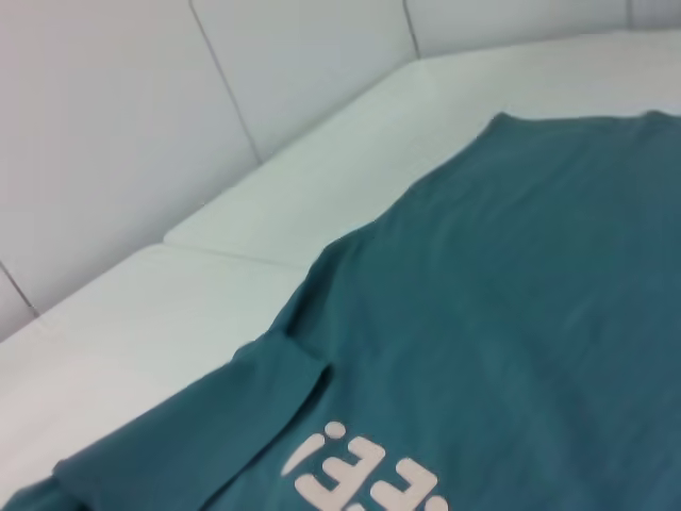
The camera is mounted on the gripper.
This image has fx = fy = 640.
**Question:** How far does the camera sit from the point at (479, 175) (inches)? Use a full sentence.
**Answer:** Measured from the camera, the point at (479, 175) is 26in away.

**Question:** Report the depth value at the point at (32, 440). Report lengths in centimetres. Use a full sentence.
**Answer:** From where the picture was taken, the point at (32, 440) is about 56cm away.

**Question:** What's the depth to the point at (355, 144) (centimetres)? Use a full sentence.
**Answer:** The point at (355, 144) appears at a camera distance of 91cm.

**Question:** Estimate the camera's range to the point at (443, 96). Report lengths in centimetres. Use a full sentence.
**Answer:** In camera coordinates, the point at (443, 96) has a depth of 95cm.

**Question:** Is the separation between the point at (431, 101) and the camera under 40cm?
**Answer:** no

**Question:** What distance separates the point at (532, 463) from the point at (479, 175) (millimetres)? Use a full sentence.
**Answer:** The vector from the point at (532, 463) to the point at (479, 175) has a length of 379mm.

